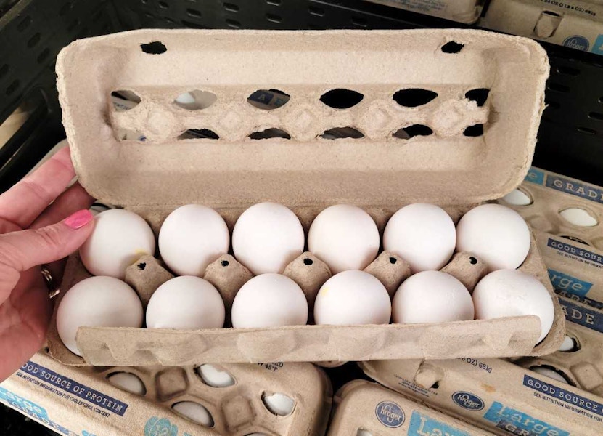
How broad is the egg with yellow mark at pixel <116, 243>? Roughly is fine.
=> 4 cm.
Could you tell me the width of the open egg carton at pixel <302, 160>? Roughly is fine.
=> 27 cm.
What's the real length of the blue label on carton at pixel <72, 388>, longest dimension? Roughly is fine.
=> 6 cm.
